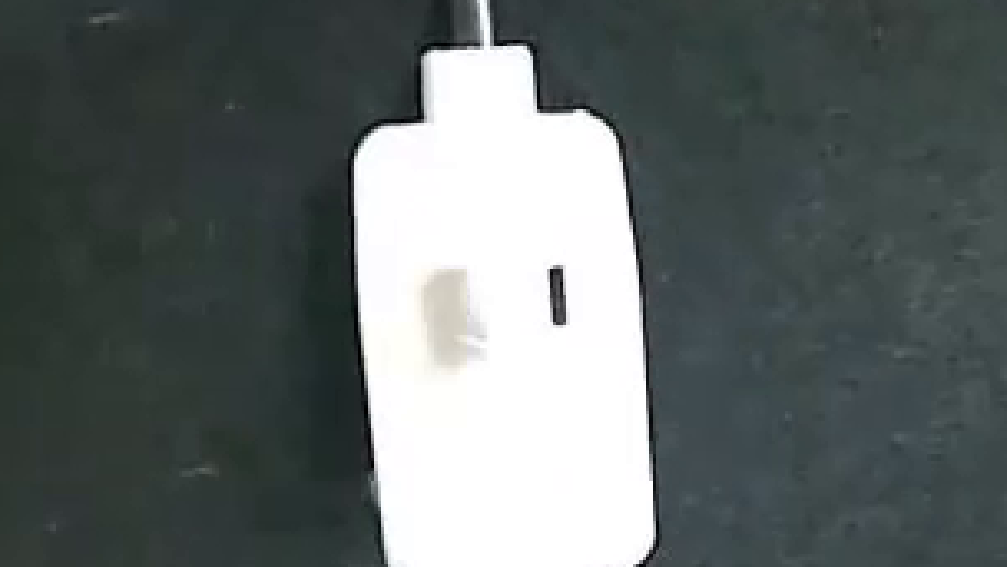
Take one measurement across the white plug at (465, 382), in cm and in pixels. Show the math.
True span ≈ 2.9 cm
Endpoints: (366, 390), (647, 369)
Apparent span = √((647 - 366)² + (390 - 369)²) = 282 px
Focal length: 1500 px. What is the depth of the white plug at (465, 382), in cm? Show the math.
Distance = focal length · true span / apparent span = 1500 · 2.9 / 282 = 15.4 cm
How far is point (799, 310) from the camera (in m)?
0.18
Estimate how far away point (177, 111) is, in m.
0.16
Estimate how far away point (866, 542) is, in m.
0.19
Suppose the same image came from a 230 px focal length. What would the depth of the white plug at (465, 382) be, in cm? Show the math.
Distance = focal length · true span / apparent span = 230 · 2.9 / 282 = 2.4 cm
